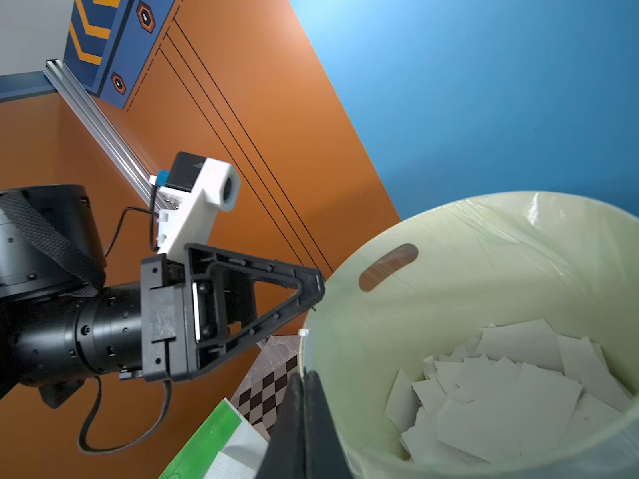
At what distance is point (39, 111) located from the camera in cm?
61.1

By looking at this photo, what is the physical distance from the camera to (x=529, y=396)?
32.1cm

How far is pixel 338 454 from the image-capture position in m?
0.063

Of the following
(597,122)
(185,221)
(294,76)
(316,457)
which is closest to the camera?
(316,457)

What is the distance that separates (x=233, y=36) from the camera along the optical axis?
442 millimetres

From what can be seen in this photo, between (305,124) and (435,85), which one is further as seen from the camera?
(305,124)

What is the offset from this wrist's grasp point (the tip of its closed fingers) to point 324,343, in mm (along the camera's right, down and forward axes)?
(9, 55, 196)

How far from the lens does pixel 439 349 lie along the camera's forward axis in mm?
410

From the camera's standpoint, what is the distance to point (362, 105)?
42.2cm

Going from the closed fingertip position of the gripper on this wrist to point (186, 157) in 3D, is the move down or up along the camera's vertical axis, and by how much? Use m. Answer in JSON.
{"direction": "up", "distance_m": 0.109}

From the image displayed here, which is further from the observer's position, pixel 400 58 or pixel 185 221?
pixel 400 58

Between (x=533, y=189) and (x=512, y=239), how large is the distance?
153 millimetres

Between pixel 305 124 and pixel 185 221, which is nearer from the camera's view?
pixel 185 221

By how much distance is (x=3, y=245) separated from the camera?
0.150 meters

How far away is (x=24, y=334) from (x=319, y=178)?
1.445 ft

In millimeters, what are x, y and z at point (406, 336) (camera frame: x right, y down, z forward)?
(122, 127, 390)

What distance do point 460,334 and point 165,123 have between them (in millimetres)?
722

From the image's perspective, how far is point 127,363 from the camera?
6.76 inches

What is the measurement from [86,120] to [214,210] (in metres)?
0.760

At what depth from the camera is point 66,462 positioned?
1.734 ft

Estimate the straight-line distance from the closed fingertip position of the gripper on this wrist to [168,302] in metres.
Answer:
0.096

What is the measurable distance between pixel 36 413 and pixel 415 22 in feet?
3.014

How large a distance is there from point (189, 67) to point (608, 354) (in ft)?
2.330

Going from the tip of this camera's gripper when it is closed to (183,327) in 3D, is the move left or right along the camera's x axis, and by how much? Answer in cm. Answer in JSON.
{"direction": "left", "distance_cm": 6.8}

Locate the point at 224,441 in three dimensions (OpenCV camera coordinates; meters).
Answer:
(-0.107, 0.210, 0.298)

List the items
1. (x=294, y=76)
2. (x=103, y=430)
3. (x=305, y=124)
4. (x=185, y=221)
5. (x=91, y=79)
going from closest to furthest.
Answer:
(x=185, y=221)
(x=294, y=76)
(x=305, y=124)
(x=103, y=430)
(x=91, y=79)

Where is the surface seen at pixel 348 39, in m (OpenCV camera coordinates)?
(0.041, -0.267, 0.380)
